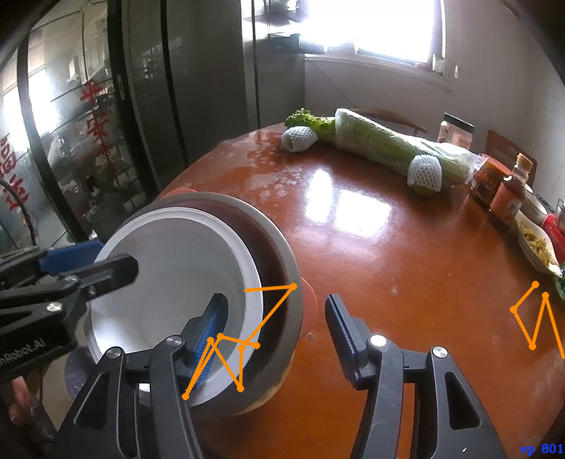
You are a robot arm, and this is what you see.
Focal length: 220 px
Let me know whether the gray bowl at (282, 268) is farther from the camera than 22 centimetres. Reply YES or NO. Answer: NO
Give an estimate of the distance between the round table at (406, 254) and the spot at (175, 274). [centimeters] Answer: about 23.2 centimetres
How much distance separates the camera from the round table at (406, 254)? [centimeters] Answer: about 21.9 centimetres
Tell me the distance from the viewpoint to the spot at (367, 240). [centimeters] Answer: about 23.5 centimetres
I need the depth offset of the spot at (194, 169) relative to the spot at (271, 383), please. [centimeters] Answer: about 29.0 centimetres
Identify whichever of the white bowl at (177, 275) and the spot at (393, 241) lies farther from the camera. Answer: the spot at (393, 241)
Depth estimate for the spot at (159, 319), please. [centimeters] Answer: about 12.5 centimetres
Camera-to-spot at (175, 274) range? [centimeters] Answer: about 13.4 centimetres
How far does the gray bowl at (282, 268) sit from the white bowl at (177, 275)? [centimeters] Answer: about 7.5 centimetres
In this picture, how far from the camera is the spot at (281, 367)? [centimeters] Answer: about 8.6 centimetres
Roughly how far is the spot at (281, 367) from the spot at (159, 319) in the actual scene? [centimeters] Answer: about 9.1 centimetres
